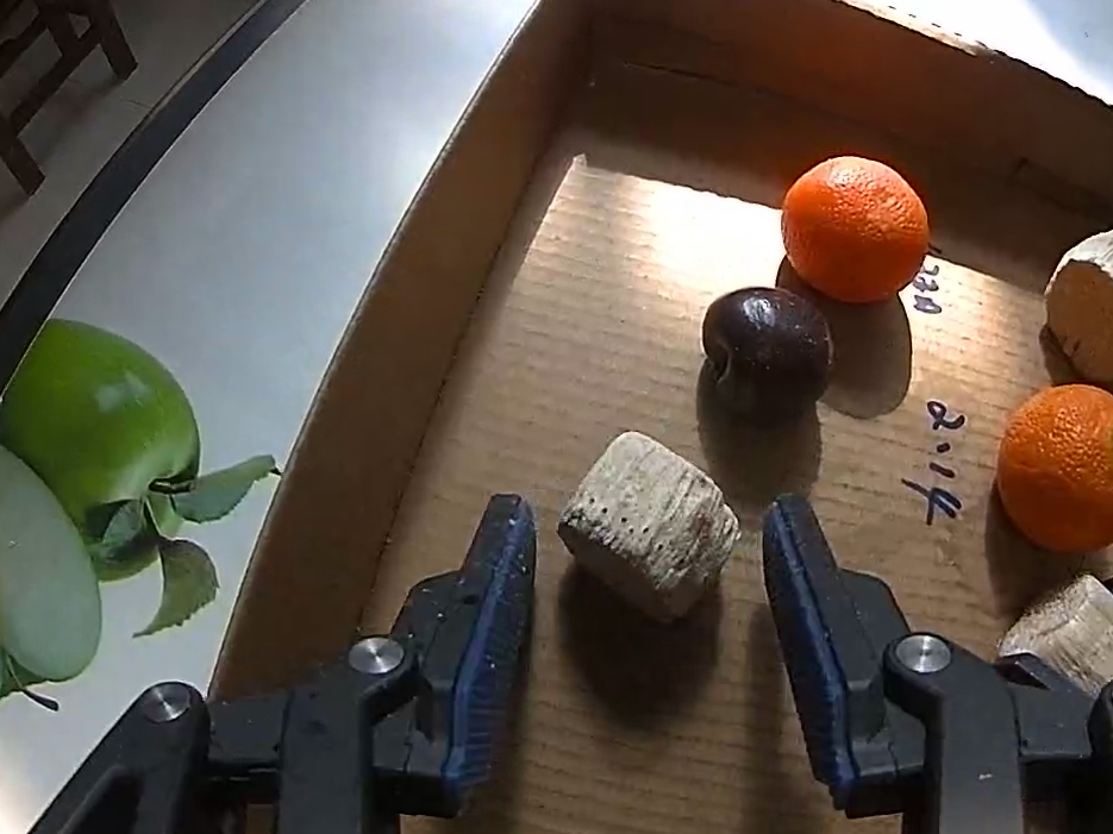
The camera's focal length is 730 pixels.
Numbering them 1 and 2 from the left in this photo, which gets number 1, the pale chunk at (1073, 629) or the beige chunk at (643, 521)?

the beige chunk

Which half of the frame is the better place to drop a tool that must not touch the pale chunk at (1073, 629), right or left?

left

